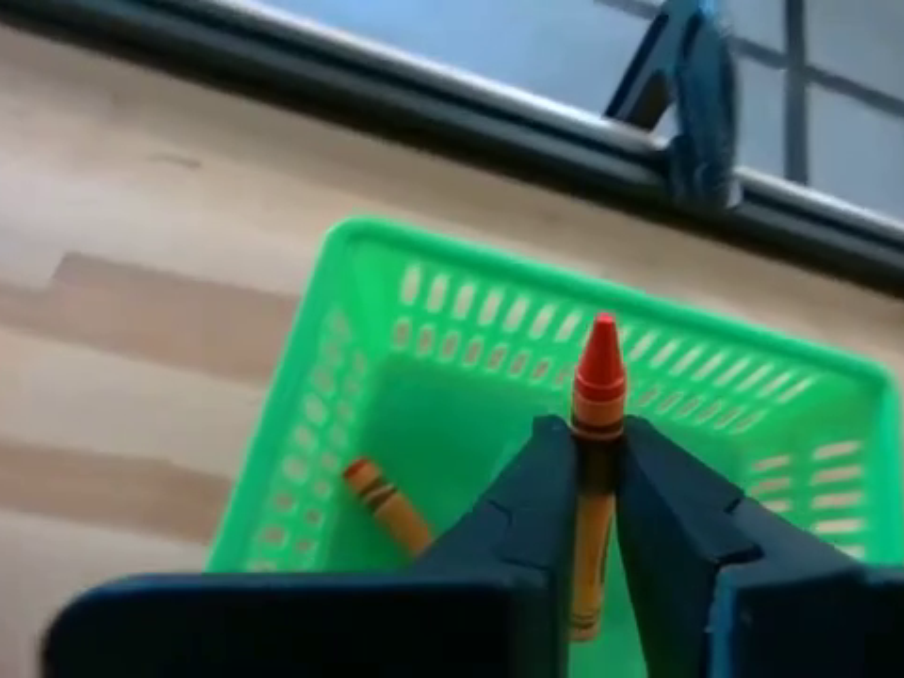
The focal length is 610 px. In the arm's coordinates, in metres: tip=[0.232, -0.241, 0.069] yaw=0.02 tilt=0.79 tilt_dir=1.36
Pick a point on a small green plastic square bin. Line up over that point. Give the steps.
Small green plastic square bin: at (498, 398)
Where the gripper would land: (604, 441)
Gap right in the image ≈ -0.007 m
Gap up in the image ≈ 0.032 m
Image right, in the arm's axes = (cos(yaw), sin(yaw)) = (cos(0.02), sin(0.02)) = (1.000, 0.020)
Image up, in the arm's axes = (-sin(yaw), cos(yaw)) = (-0.020, 1.000)
Move = gap right * image right + gap up * image up = -0.007 * (1.000, 0.020) + 0.032 * (-0.020, 1.000) = (-0.008, 0.032) m
Target = tip + move = (0.232, -0.241) + (-0.008, 0.032) = (0.224, -0.209) m
Distance to move = sqrt((-0.008)^2 + 0.032^2) = 0.033 m
Lined up before moving (within 0.02 m)? 0.033 >= 0.02, so no
